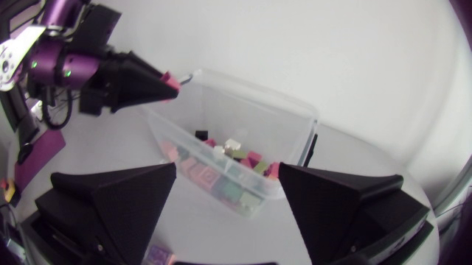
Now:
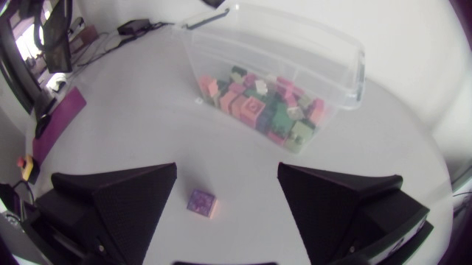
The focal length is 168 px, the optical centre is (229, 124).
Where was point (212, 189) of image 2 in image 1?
[169, 244]
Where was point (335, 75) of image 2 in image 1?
[291, 141]
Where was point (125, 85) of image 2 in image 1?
[100, 134]
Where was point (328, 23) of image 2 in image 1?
[296, 79]
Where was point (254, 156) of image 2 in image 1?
[208, 218]
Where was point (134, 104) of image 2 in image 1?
[107, 157]
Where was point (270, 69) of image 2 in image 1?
[207, 159]
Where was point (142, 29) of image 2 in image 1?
hidden
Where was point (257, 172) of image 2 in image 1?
[210, 233]
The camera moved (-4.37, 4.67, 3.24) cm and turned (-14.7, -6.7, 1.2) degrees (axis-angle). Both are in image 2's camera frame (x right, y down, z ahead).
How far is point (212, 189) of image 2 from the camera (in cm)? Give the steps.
In image 1: (169, 244)
Lens distortion: too large to triangulate
Depth ≈ 25.3 cm
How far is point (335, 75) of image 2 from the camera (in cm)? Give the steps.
In image 1: (291, 141)
Lens distortion: too large to triangulate
Depth ≈ 26.6 cm
